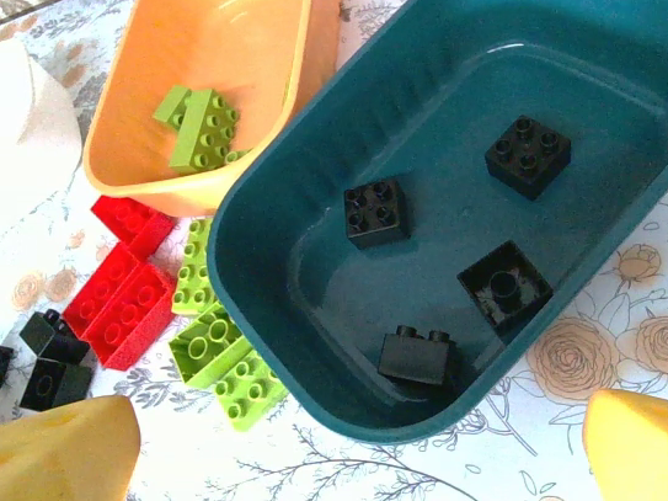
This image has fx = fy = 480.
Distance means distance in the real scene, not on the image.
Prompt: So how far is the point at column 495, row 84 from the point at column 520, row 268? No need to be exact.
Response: Approx. 13 centimetres.

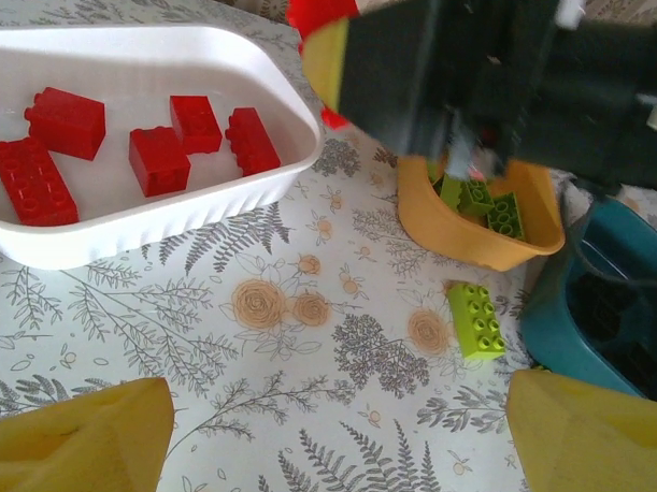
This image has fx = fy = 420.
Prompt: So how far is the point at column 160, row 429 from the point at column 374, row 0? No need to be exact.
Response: Approx. 56 centimetres.

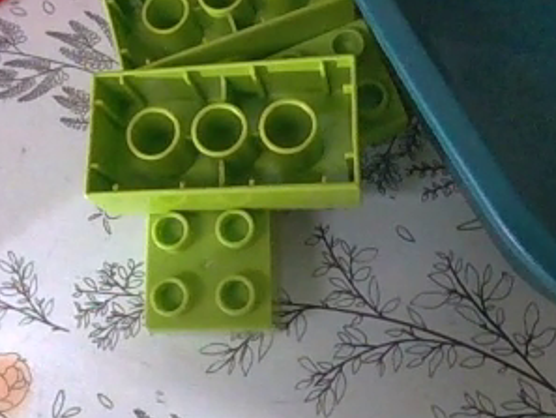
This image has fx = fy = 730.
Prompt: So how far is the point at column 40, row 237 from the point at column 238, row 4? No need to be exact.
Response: Approx. 9 centimetres.

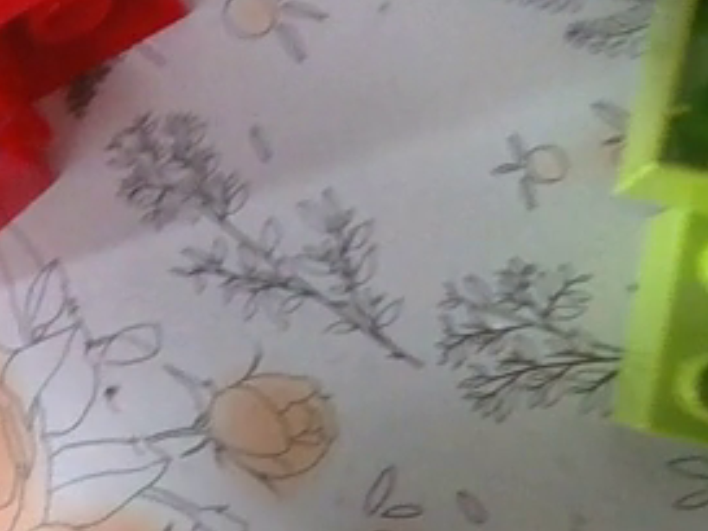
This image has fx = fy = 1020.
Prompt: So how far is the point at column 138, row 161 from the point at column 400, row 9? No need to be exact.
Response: Approx. 5 centimetres.

